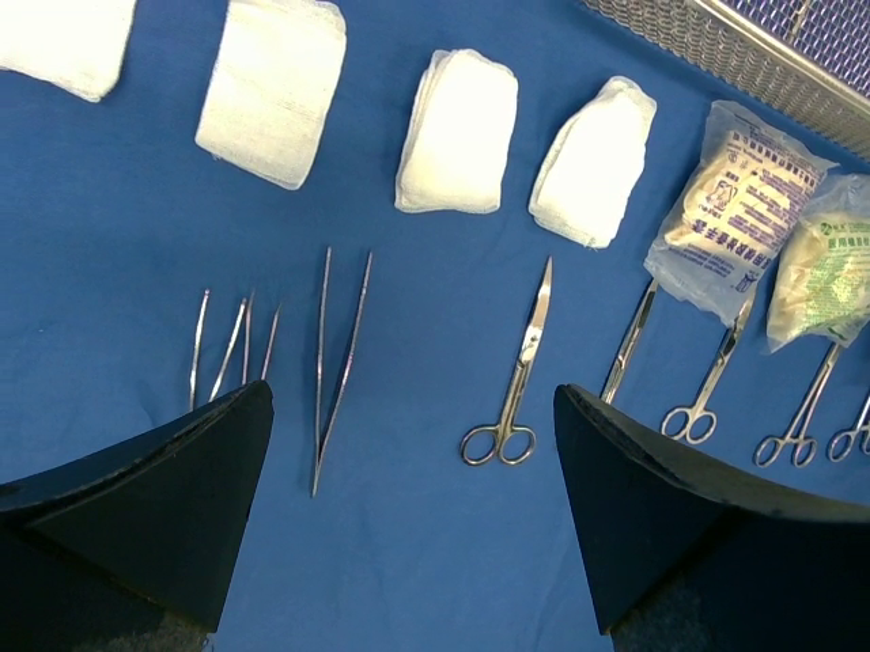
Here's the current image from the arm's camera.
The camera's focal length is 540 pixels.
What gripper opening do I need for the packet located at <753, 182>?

around 10.9 cm

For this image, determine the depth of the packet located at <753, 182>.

around 29.8 cm

